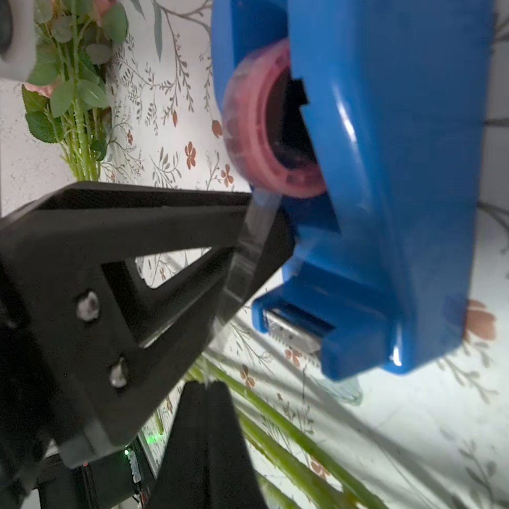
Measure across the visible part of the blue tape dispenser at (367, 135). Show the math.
Physical size ≈ 6.6 cm
Edge pixels: (224, 128), (481, 142)
Size in the image = √((481 - 224)² + (142 - 128)²) = 257 px
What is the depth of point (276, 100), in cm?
9.4
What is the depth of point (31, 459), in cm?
8.6
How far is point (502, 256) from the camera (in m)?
0.09
